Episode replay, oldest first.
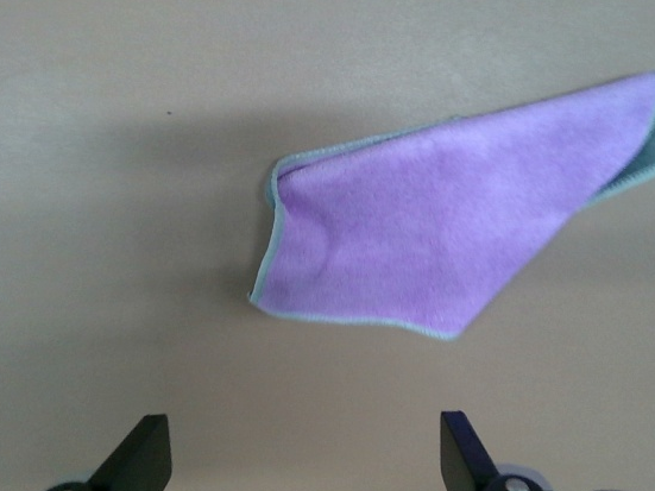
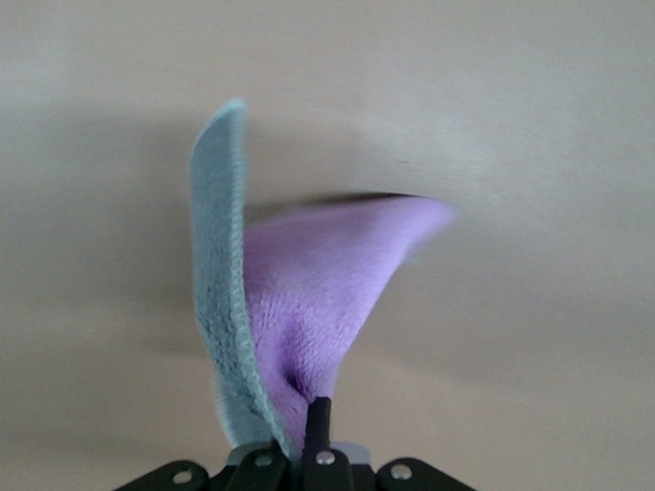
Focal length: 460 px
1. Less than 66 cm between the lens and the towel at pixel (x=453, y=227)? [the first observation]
yep
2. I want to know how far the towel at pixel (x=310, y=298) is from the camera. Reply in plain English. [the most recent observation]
About 19.3 cm.
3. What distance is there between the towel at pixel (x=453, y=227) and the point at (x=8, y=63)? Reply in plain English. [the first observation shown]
They're about 28.7 cm apart.
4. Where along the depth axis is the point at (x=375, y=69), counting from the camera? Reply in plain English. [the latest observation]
It's about 30.8 cm away.
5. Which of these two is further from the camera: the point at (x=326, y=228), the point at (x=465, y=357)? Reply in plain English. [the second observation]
The more distant is the point at (x=465, y=357).
